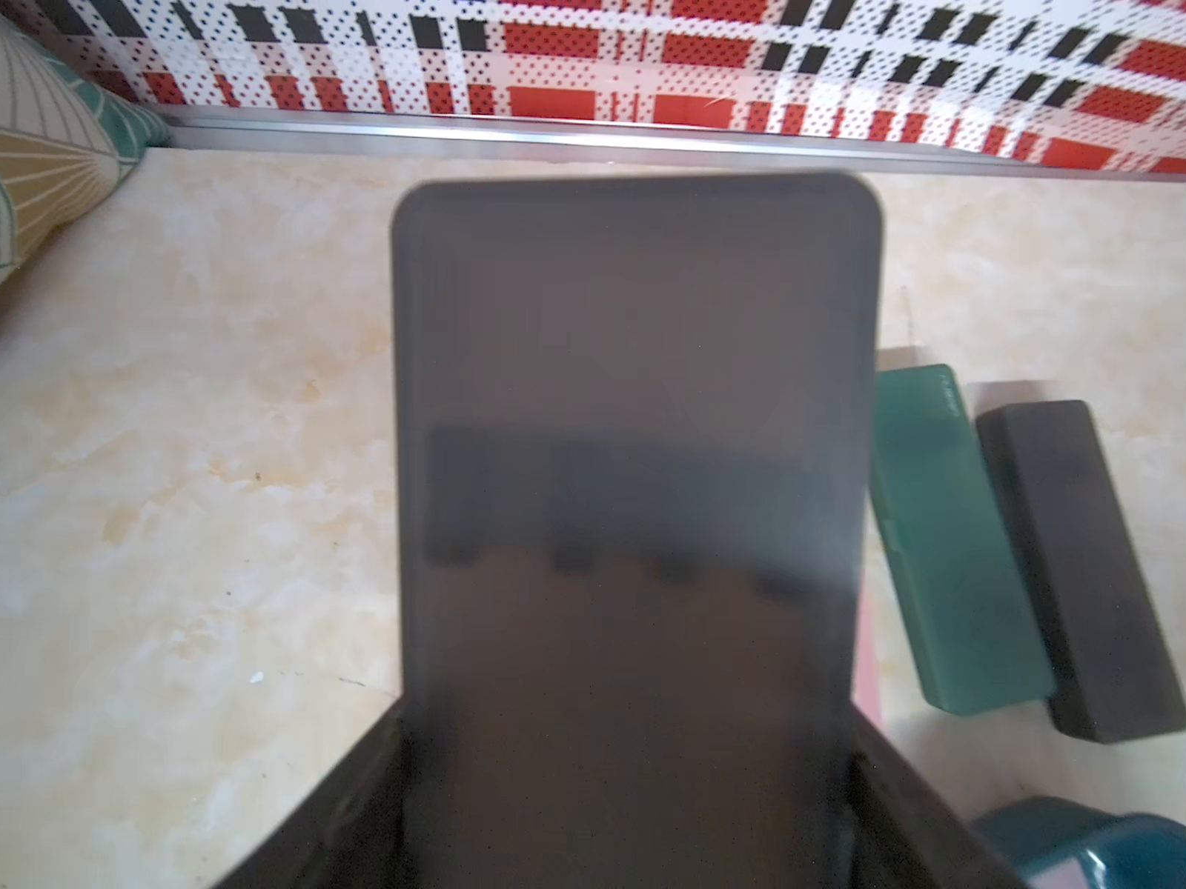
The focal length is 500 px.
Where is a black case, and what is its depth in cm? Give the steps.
Pixel: (1115, 698)
Endpoints: (1029, 589), (1134, 554)
Apparent size = √((1134 − 1029)² + (589 − 554)²) = 111 px
Real size ≈ 7.0 cm
Distance from the camera = focal length × real size / apparent size = 500 × 7.0 / 111 = 31.5 cm
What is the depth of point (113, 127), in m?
0.299
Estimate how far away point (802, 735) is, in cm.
7.2
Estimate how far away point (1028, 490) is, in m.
0.318
